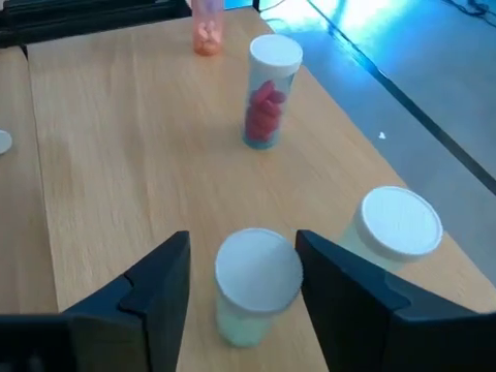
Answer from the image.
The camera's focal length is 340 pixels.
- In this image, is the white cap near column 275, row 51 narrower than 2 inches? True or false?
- True
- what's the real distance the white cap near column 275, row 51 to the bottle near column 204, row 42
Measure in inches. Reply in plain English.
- approx 4.2 inches
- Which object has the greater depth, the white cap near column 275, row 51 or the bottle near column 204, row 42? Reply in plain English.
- The more distant is the bottle.
